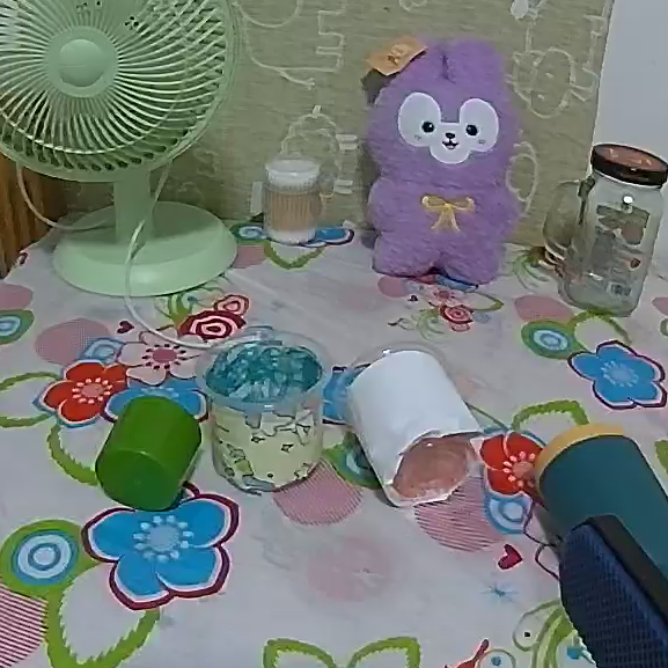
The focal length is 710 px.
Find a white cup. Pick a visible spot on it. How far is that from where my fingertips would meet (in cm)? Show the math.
Where the fingertips would meet: at (257, 491), depth ≈ 13.1 cm
White cup: at (410, 425), depth ≈ 38.4 cm
Ahead = object depth − fingertip depth = 38.4 − 13.1 = 25.3 cm
Right of the fingertips ≈ 8.4 cm
Down from the fingertips ≈ 3.1 cm
Distance = √(ahead² + right² + down²) = √(25.3² + 8.4² + 3.1²) = 26.8 cm
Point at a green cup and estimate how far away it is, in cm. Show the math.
Position in the image: (146, 450)
Opposite edges: (123, 503), (179, 398)
Apparent size = √((179 − 123)² + (503 − 398)²) = 119 px
Real size ≈ 7.0 cm
Depth = focal length × real size / apparent size = 710 × 7.0 / 119 = 41.8 cm
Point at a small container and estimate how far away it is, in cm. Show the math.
Position in the image: (294, 202)
Opposite edges: (292, 158), (292, 242)
Apparent size = 242 − 158 = 84 px
Real size ≈ 8.6 cm
Depth = focal length × real size / apparent size = 710 × 8.6 / 84 = 72.7 cm
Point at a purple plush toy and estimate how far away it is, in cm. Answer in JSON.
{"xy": [441, 164], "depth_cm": 60.8}
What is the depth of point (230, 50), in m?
0.509
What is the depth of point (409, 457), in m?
0.389
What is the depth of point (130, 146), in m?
0.529
